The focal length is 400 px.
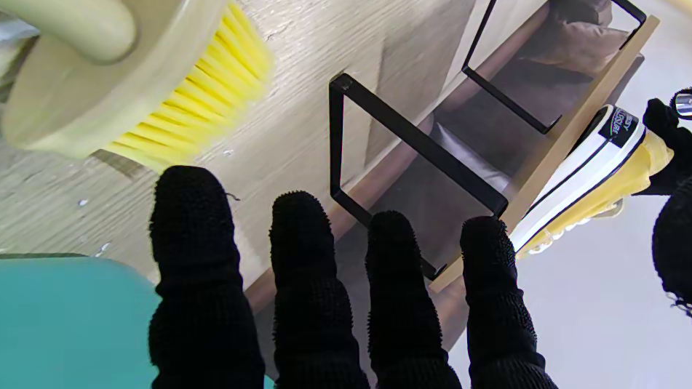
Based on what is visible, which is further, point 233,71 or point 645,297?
point 645,297

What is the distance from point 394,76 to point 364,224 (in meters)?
0.17

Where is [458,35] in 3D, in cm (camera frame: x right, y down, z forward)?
(12.9, -18.0, 44.4)

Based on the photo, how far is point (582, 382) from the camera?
0.40 meters

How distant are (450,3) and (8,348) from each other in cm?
38.3

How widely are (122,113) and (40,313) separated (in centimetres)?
8.3

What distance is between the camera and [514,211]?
0.26m

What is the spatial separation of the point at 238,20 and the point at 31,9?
3.03 inches

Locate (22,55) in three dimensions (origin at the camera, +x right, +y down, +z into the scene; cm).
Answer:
(-9.5, -4.1, 13.3)

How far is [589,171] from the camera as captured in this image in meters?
0.28

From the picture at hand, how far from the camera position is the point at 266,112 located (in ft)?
0.84

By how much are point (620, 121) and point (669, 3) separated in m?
0.76

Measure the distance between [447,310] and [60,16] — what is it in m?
0.46

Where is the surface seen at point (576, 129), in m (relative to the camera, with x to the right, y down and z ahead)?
(0.177, -0.050, 0.286)

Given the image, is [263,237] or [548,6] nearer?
[263,237]

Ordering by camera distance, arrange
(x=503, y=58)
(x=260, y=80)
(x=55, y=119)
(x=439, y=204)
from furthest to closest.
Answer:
(x=503, y=58) → (x=439, y=204) → (x=260, y=80) → (x=55, y=119)

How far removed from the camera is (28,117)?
0.421 ft

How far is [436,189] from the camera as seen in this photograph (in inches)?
20.81

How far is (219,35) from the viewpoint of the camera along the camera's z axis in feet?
0.54

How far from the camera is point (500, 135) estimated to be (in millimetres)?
556

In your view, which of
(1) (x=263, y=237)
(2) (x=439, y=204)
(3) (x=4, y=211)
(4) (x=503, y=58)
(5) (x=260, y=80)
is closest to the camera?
(3) (x=4, y=211)

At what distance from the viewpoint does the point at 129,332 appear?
0.18 m

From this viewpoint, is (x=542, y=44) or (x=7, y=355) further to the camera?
(x=542, y=44)
